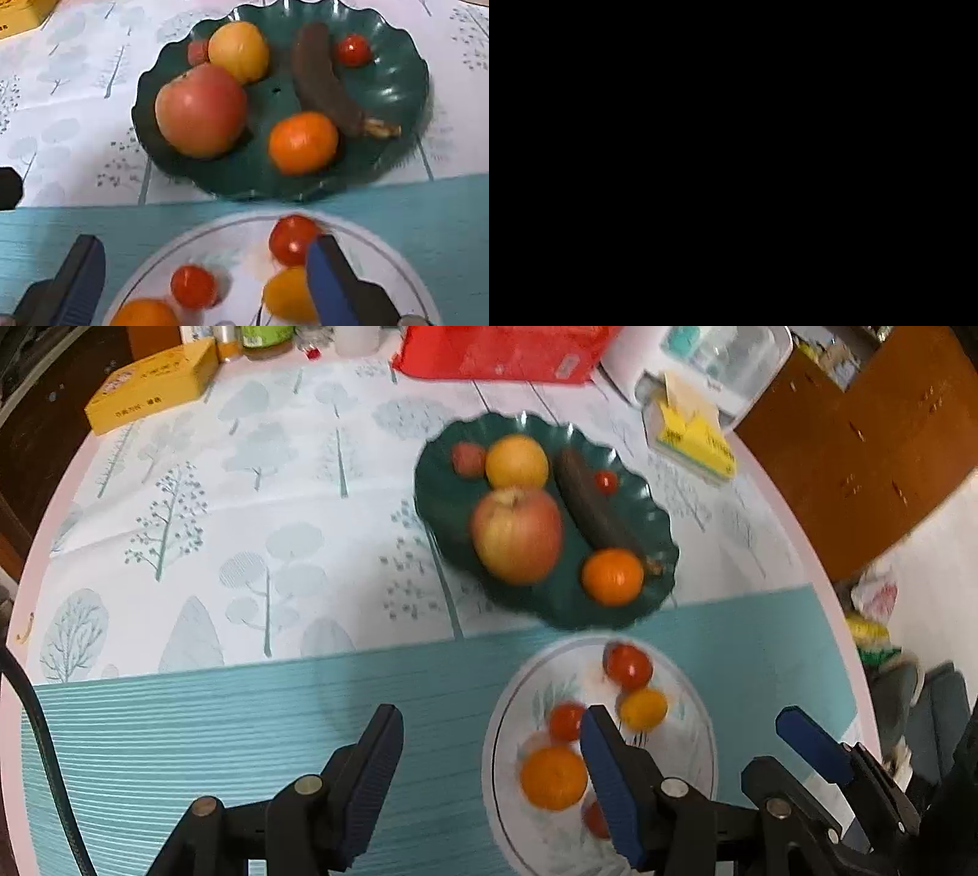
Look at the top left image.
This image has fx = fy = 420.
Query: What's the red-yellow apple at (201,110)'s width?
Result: 66 millimeters
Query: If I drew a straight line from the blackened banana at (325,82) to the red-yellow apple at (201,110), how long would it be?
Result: 92 millimeters
